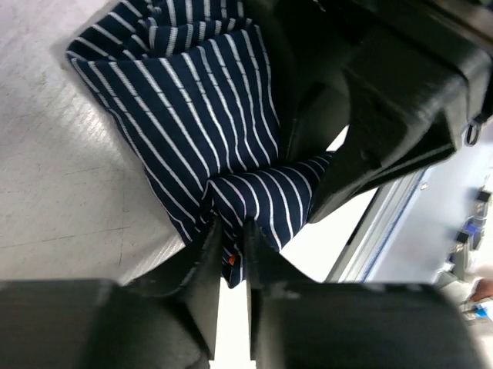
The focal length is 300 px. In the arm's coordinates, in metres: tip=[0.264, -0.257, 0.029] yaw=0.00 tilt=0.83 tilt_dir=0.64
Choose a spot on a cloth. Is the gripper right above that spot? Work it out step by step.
Cloth: at (177, 69)
Going straight down, the gripper lands at: (234, 222)
Error right in the image ≈ -0.030 m
Error up in the image ≈ 0.072 m
Image right, in the arm's axes = (cos(yaw), sin(yaw)) = (cos(0.00), sin(0.00)) = (1.000, 0.000)
Image up, in the arm's axes = (-sin(yaw), cos(yaw)) = (0.000, 1.000)
Move = error right · image right + error up · image up = -0.030 · (1.000, 0.000) + 0.072 · (0.000, 1.000) = (-0.030, 0.072) m
Target = tip + move = (0.264, -0.257) + (-0.030, 0.072) = (0.234, -0.185) m
Length of the move = √((-0.030)² + 0.072²) = 0.078 m
Lined up (within 0.02 m)? 0.078 ≥ 0.02, so no
